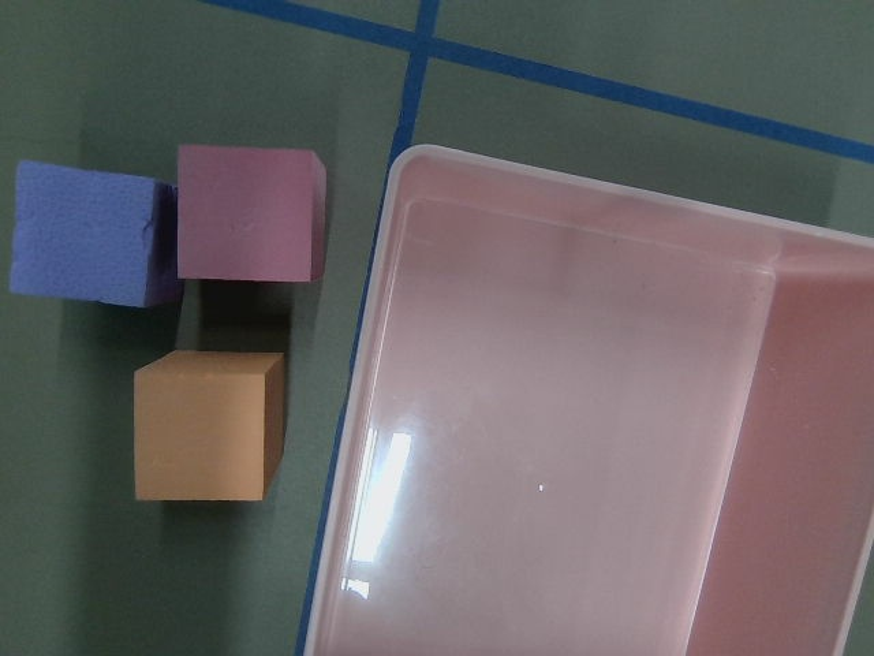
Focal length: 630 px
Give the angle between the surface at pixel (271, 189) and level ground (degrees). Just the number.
1

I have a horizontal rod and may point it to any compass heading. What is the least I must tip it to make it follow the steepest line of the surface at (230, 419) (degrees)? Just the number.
4

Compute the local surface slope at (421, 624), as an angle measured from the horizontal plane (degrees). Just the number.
1

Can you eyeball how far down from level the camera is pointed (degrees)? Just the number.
81

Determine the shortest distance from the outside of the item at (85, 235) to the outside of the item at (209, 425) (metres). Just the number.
0.028

